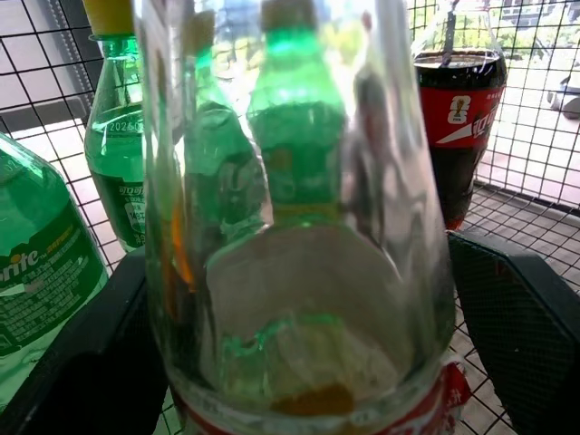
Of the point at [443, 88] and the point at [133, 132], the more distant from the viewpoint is the point at [443, 88].
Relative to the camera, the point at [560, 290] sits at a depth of 63 mm.
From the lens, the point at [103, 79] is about 130 mm away.
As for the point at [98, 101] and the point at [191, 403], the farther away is the point at [98, 101].
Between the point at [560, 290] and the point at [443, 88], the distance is 157 mm.
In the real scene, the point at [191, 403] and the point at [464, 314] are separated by 61 mm, point to point.
